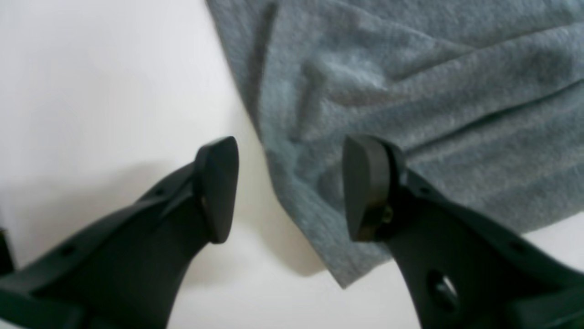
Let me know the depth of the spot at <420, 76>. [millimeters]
157 mm, roughly.
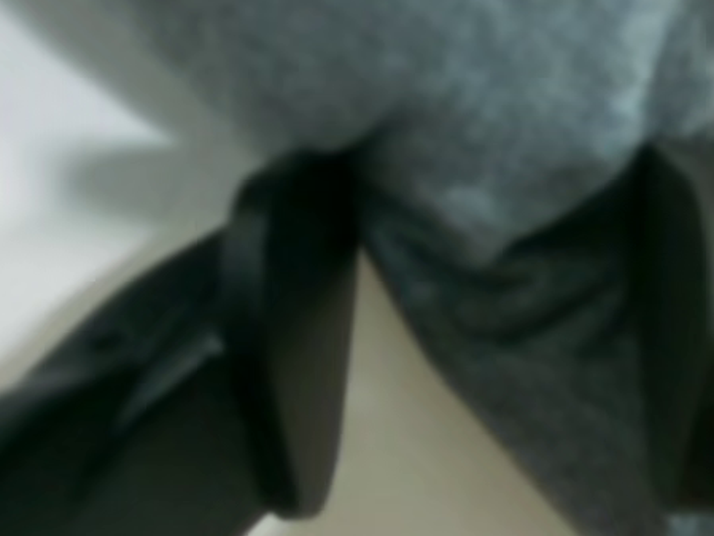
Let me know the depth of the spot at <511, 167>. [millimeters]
107 mm, roughly.
